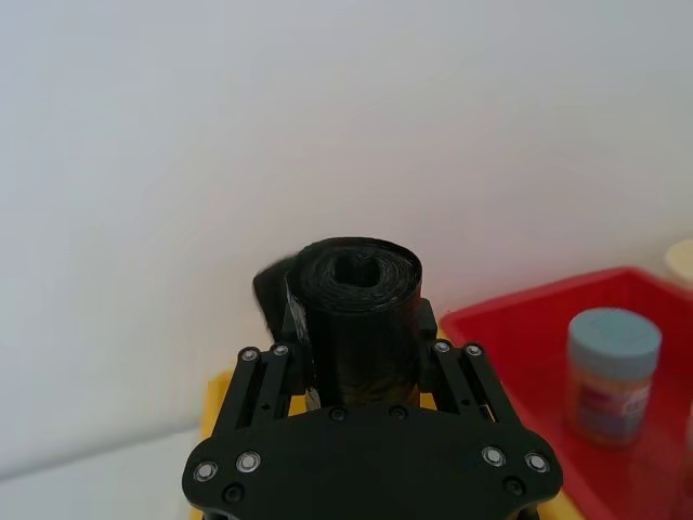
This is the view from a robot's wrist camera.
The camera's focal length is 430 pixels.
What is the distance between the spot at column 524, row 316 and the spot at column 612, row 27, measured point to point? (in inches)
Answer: 9 in
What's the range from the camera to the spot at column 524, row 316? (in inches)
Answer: 14 in
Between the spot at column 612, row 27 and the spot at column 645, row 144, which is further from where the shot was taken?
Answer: The spot at column 645, row 144
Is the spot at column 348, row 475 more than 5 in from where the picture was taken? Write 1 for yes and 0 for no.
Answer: 0
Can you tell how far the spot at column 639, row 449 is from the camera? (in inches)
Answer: 12 in
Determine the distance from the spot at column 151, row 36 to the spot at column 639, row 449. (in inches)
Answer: 17 in
